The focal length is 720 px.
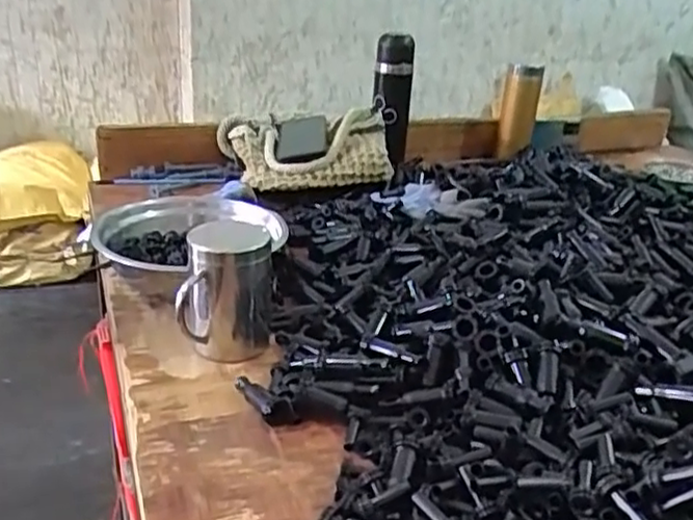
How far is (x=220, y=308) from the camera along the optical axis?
73.3cm

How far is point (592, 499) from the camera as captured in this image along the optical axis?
1.472ft

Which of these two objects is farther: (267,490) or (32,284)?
(32,284)

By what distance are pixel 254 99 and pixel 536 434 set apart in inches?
97.92

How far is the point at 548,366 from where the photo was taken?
58.8 cm

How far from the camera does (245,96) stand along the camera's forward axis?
9.233 ft

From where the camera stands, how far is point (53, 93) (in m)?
2.615

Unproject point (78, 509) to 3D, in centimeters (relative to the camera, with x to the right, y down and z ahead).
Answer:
(-56.2, 52.2, 150.1)

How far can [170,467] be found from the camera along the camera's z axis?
1.833 feet

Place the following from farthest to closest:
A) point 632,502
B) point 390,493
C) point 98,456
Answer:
point 98,456 > point 390,493 > point 632,502

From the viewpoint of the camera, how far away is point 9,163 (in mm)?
2409

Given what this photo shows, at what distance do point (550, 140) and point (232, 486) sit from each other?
1035mm

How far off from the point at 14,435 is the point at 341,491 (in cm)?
139.0

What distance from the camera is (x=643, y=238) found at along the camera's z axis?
2.862 feet

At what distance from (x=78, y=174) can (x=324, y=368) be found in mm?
1947

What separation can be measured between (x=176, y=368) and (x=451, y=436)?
277 mm

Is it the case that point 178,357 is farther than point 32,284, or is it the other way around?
point 32,284

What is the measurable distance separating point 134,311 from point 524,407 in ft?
1.402

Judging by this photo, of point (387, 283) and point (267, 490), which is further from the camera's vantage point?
point (387, 283)

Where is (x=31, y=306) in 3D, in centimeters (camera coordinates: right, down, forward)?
(-96.1, 14.1, 218.1)

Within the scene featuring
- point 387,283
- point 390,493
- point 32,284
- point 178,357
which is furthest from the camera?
point 32,284

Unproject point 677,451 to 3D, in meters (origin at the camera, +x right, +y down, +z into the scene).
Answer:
(0.219, 0.127, 0.488)

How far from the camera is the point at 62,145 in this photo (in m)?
2.513
